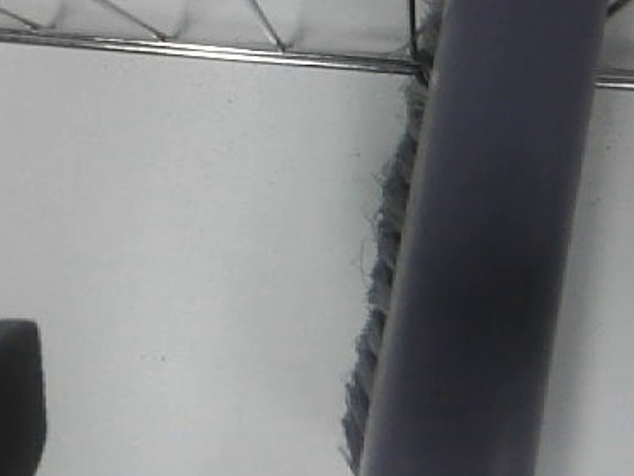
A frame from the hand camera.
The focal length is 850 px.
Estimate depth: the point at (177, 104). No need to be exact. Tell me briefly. Its depth is about 26 centimetres.
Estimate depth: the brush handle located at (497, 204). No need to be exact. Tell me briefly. Its depth is about 15 centimetres.
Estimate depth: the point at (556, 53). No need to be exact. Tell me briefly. Its depth is about 14 centimetres.
